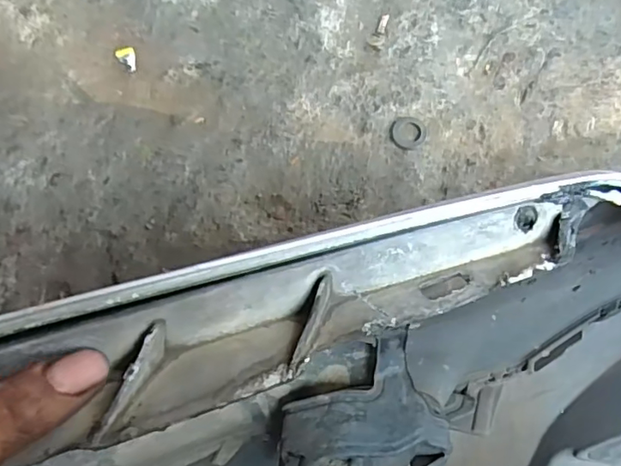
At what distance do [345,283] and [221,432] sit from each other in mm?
316

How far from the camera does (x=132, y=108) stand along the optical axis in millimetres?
828

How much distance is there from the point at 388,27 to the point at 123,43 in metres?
0.39

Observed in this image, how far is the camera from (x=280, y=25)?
0.83 m

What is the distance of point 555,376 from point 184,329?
466 millimetres

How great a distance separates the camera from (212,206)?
0.73 metres

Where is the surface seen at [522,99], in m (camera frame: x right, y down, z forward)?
(0.273, -0.170, 0.693)

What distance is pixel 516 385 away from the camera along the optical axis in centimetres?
53.3

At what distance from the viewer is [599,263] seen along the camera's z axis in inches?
18.16

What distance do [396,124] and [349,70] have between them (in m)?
0.11

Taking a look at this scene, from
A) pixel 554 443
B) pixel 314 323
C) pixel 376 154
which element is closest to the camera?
pixel 314 323

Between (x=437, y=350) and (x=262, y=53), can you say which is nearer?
(x=437, y=350)

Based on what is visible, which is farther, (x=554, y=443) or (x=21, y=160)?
(x=21, y=160)

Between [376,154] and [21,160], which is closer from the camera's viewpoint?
[376,154]

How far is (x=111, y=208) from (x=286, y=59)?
30.1cm

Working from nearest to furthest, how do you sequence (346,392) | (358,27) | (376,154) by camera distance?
(346,392) < (376,154) < (358,27)

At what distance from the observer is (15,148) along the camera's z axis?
83.1 cm

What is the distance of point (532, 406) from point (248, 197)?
42.3 centimetres

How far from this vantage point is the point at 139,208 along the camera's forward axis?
0.75 metres

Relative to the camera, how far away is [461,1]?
30.69 inches

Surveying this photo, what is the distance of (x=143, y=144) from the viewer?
2.603 ft

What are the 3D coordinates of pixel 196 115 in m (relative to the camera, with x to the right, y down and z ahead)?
(-0.144, -0.153, 0.801)

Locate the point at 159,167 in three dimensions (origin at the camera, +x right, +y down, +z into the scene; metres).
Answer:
(-0.185, -0.080, 0.770)
